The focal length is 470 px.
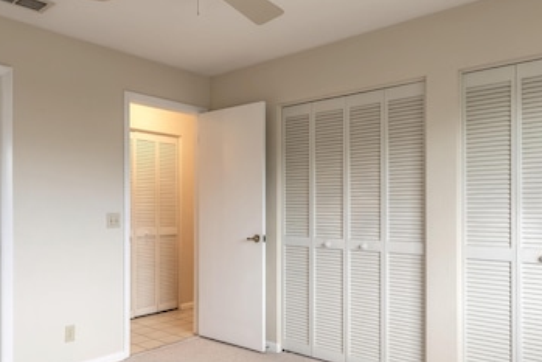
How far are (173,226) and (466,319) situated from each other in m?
3.27

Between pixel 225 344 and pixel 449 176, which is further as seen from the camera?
pixel 225 344

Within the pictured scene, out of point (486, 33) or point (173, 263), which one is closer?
point (486, 33)

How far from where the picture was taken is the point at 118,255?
3479 mm

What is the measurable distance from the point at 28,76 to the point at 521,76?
2.99 m

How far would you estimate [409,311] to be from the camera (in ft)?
9.98

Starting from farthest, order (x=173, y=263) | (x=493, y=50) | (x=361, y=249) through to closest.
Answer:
(x=173, y=263) > (x=361, y=249) > (x=493, y=50)

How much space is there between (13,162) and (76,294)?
100 centimetres

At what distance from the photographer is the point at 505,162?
269 centimetres

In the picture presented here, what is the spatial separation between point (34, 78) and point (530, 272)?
3242 millimetres

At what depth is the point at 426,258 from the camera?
2.95 meters

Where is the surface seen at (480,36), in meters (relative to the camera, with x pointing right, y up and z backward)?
(1.21, 0.83, -2.77)

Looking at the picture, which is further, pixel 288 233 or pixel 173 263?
pixel 173 263

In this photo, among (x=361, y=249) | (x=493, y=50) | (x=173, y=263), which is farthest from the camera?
(x=173, y=263)

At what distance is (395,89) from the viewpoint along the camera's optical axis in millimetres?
3172

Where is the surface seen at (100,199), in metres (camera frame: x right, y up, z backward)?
(-1.26, -0.14, -3.38)

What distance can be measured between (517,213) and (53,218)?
9.48ft

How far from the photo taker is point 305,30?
321 cm

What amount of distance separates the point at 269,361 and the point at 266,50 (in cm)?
236

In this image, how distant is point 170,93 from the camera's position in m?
3.93

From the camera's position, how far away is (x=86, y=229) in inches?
129

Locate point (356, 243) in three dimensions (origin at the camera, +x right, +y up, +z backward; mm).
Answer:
(603, -448, -3307)

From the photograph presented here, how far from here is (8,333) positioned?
9.32 feet
